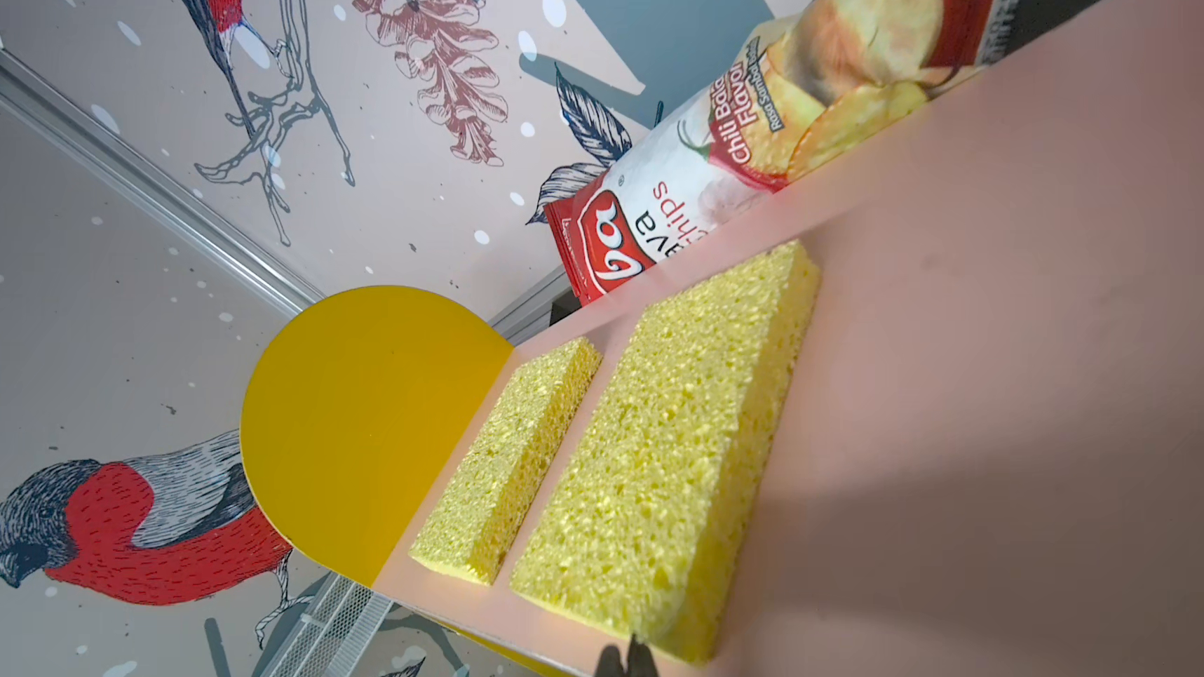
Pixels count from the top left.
[request] Give an estimate of the overall length of the yellow sponge at <635, 539>.
1. 18.9 cm 2. 11.8 cm
[reply] 2.
[request] Work out how far the yellow sponge at <635, 539> is from the chips bag at <832, 72>.
1. 2.6 cm 2. 9.1 cm 3. 4.9 cm 4. 17.0 cm
[reply] 4.
